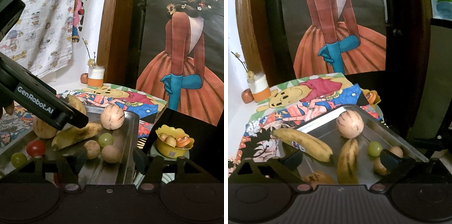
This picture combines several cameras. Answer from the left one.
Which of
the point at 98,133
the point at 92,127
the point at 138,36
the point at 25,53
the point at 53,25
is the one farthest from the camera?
the point at 138,36

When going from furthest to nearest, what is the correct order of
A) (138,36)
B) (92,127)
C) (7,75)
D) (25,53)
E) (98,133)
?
(138,36) > (25,53) > (98,133) > (92,127) > (7,75)

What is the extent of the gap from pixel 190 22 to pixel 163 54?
29.4 cm

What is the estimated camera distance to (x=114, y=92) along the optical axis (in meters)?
0.585

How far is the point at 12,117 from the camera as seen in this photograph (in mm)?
266

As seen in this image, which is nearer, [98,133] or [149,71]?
[98,133]

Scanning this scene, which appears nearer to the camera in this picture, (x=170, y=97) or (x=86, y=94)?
(x=86, y=94)

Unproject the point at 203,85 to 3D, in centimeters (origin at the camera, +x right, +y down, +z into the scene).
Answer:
(52.9, -16.1, 60.4)

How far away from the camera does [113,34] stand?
0.629 metres

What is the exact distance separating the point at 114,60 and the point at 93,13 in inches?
13.27

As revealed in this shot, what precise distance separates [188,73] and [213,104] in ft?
0.790

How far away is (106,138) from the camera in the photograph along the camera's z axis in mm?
210

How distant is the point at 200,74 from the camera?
1.948ft

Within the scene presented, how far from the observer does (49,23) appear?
0.426 meters

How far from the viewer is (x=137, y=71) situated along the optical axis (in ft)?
2.692

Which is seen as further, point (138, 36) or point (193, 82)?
point (138, 36)

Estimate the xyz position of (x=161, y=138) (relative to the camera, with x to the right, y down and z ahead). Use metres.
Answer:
(0.252, 0.131, 0.618)

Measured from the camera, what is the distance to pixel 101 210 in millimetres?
40

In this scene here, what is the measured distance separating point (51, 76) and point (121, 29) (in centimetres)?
49.2

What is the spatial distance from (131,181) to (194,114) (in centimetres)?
72.9

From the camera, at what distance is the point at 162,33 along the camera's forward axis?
2.124 ft

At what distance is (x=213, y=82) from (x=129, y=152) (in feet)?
2.341

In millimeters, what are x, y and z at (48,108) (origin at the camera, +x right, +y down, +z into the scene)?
(-51, -3, 96)
